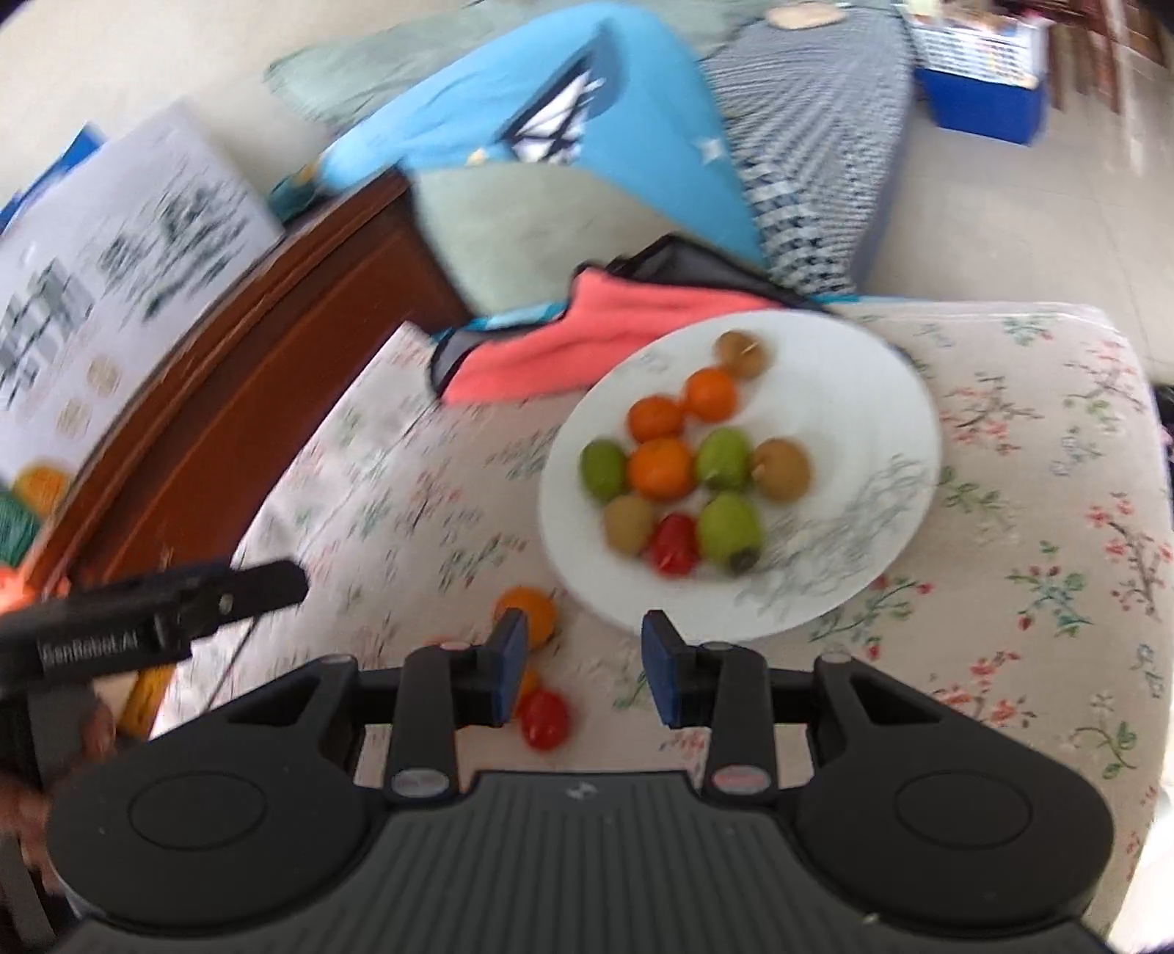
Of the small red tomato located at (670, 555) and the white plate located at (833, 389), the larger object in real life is the white plate.
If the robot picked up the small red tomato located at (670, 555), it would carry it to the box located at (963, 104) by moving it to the right in the frame.
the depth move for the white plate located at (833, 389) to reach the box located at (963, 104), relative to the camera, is farther
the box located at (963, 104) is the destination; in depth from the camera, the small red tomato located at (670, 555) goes farther
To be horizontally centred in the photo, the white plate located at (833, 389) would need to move left.
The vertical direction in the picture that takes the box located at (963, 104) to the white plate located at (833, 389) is down.
